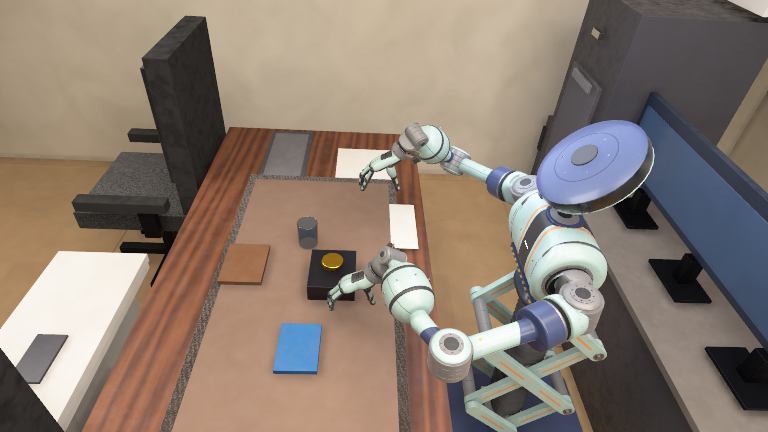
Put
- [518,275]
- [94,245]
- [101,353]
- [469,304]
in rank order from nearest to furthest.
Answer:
[518,275] → [101,353] → [469,304] → [94,245]

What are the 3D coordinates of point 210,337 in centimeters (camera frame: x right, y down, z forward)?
(-50.4, 35.3, 136.4)

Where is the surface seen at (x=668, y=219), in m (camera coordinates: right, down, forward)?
(1.156, 0.014, 1.910)

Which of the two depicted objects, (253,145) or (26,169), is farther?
(26,169)

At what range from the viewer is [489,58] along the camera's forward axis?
2.960 metres

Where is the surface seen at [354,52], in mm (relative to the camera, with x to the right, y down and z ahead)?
(-183, -1016, 2921)

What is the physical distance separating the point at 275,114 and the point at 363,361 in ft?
7.386

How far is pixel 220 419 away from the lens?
3.868 feet

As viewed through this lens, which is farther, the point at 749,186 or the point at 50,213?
the point at 50,213

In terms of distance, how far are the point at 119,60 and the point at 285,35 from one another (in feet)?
3.479

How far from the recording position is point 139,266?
186.3cm

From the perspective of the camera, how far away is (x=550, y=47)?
292.3 cm

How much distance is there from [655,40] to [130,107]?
304.5 cm

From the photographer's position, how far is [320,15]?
9.115 ft

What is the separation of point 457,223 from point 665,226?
1238mm

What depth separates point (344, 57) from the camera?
2.939 meters

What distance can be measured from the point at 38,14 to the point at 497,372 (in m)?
3.171

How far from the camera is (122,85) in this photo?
3028mm

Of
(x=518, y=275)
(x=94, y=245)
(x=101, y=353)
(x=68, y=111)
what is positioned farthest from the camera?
(x=68, y=111)

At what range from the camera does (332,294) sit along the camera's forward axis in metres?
1.339

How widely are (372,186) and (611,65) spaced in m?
1.188

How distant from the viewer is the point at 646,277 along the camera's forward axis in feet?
6.090

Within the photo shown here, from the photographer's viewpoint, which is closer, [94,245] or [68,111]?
[94,245]
